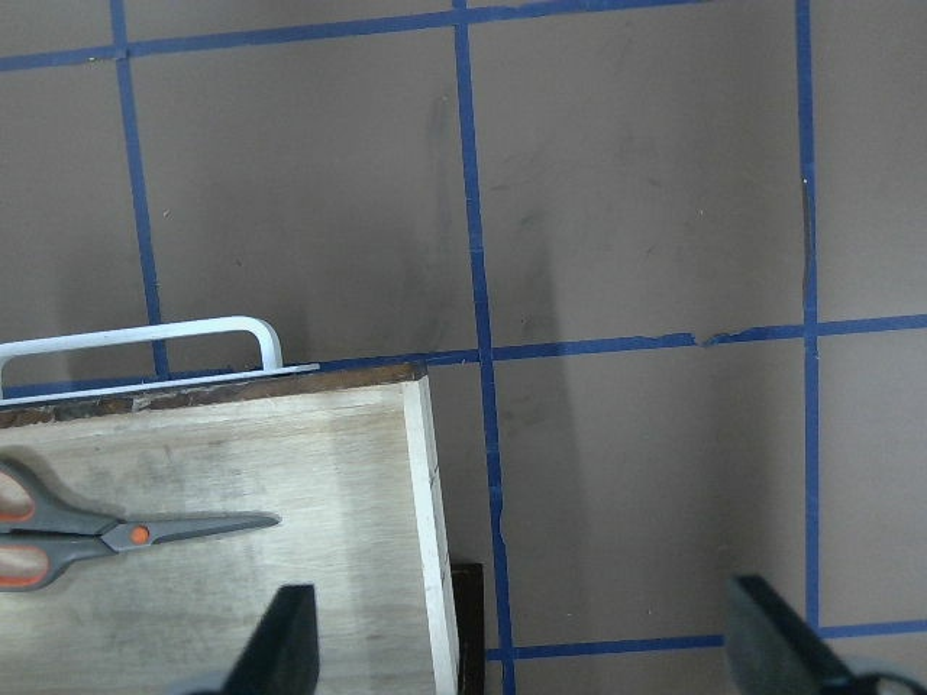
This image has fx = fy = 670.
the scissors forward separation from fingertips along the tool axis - 23.3 cm
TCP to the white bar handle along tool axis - 20.8 cm
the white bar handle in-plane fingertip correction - Left 11.8 cm; up 3.2 cm
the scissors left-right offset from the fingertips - Left 26.3 cm
